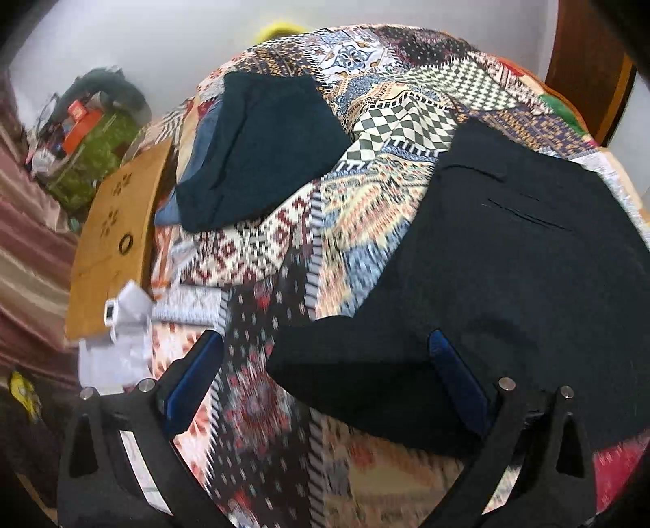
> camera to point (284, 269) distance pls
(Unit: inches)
Approximately 9 inches.
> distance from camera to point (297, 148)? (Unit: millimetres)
318 millimetres.
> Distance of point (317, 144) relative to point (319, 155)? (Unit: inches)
My estimate is 1 inch.
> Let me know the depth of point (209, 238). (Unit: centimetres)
About 30 centimetres.
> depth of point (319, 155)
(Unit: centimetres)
29 centimetres or so.
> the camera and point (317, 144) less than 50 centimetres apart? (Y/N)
Y
